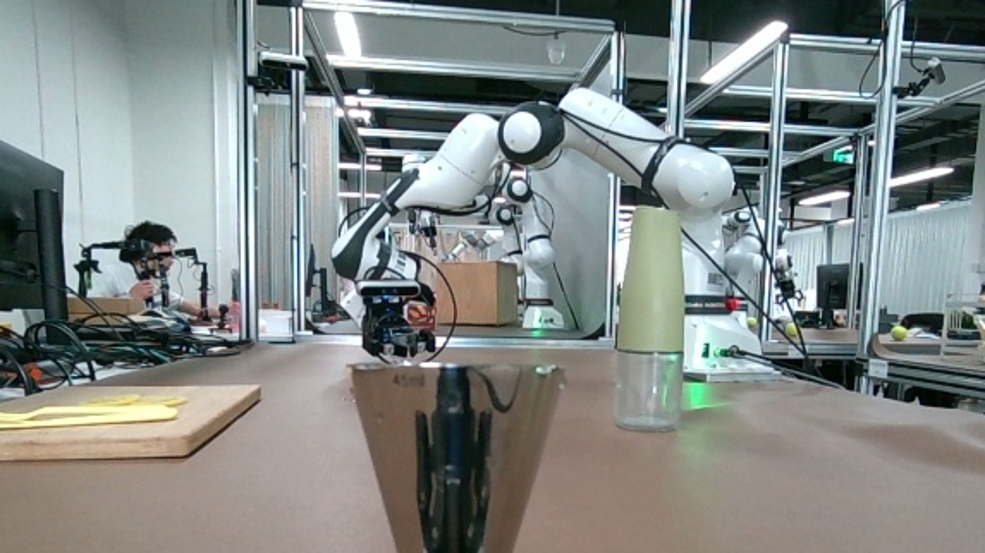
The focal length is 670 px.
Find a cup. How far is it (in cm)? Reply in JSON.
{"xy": [650, 376], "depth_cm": 70.7}
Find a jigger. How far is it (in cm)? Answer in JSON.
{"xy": [454, 433], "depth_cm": 11.6}
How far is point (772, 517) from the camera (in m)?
0.416
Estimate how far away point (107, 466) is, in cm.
50.9
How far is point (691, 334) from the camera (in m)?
1.196
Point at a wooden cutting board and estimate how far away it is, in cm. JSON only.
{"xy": [179, 433], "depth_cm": 55.9}
